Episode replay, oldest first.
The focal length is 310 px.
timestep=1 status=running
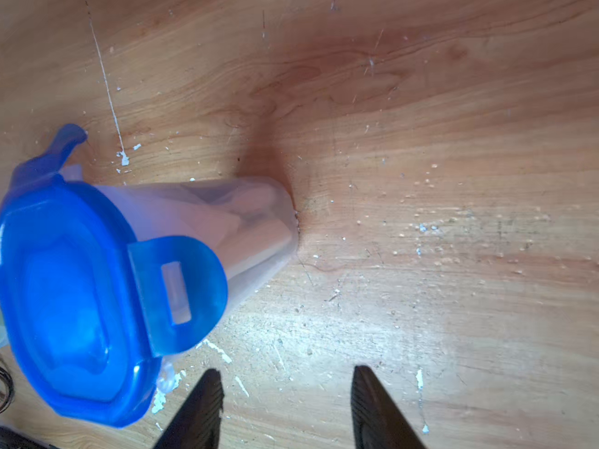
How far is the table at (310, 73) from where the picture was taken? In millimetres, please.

205

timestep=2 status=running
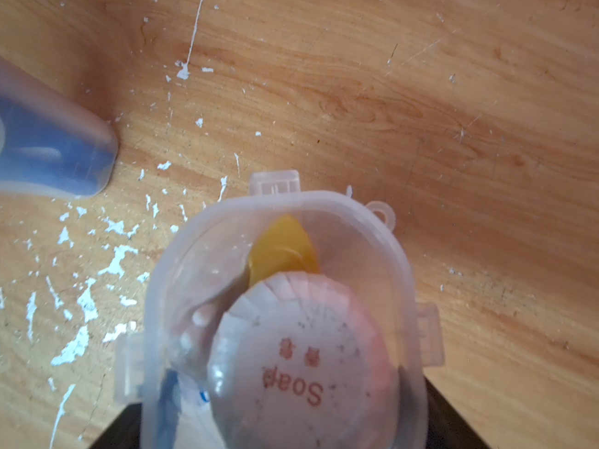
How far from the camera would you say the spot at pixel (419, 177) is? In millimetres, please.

247

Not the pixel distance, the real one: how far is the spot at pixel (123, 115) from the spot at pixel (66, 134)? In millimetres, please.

65

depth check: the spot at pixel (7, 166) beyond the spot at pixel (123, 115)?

No.

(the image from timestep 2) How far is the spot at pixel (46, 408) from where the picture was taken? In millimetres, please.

246

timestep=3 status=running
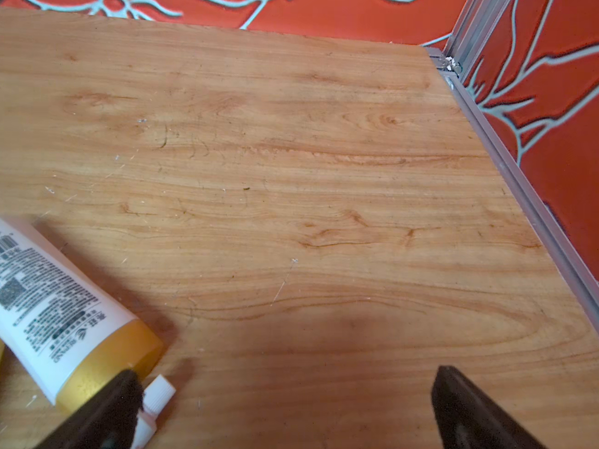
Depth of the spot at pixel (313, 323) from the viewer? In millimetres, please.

179

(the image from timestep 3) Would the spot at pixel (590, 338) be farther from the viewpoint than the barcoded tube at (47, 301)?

Yes.

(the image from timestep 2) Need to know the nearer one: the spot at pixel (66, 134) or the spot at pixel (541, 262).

spot at pixel (66, 134)

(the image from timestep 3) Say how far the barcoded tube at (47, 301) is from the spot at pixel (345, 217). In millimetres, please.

177

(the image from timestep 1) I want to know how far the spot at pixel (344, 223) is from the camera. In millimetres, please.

215

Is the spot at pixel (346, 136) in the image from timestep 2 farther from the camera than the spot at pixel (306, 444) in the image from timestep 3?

Yes.

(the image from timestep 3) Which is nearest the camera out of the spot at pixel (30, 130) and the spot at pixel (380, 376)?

spot at pixel (380, 376)

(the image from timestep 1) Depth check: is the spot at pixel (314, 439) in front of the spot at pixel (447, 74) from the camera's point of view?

No.

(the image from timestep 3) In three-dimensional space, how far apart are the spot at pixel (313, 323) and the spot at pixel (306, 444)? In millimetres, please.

53

